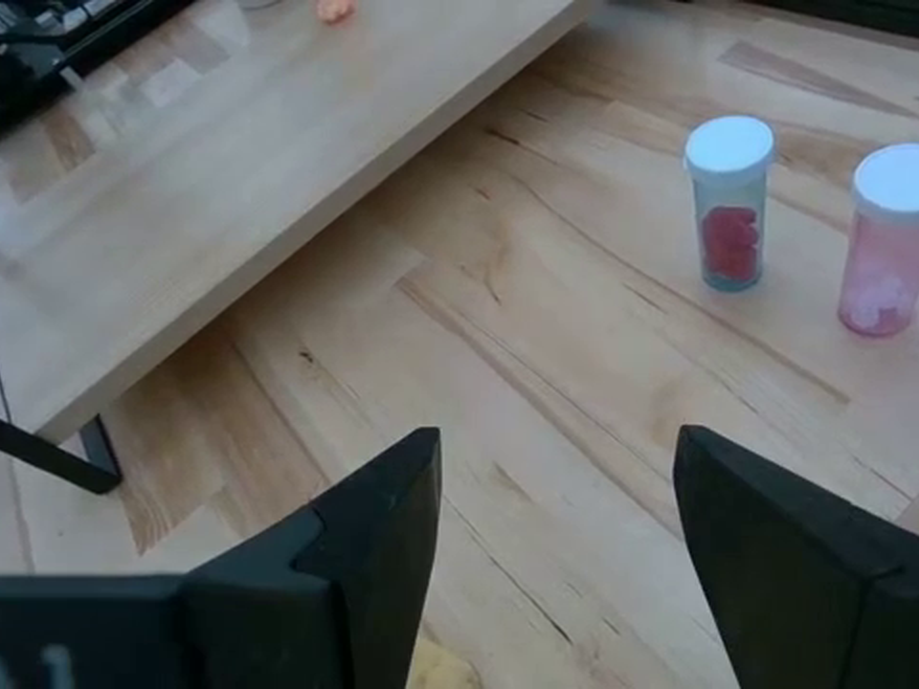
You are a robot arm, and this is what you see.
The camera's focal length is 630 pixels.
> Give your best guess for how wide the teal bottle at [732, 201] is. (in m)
0.02 metres
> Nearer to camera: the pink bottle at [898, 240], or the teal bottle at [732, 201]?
The pink bottle
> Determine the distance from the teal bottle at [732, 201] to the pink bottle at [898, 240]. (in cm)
5 centimetres
